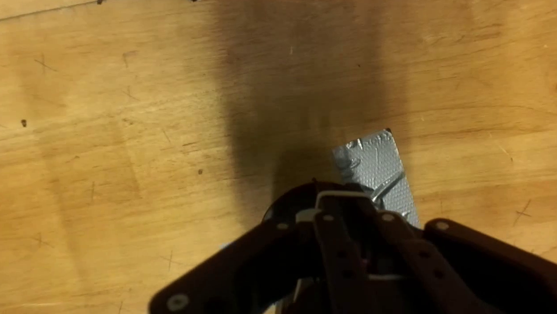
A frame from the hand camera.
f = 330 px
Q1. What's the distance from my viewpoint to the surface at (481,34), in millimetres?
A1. 234 mm

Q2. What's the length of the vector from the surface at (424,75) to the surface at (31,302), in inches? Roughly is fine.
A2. 15 in

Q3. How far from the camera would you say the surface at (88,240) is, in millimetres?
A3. 278 mm

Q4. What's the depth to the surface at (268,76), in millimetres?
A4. 245 mm

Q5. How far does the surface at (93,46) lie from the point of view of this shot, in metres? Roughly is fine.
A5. 0.24 m

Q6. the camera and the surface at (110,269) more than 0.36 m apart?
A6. no

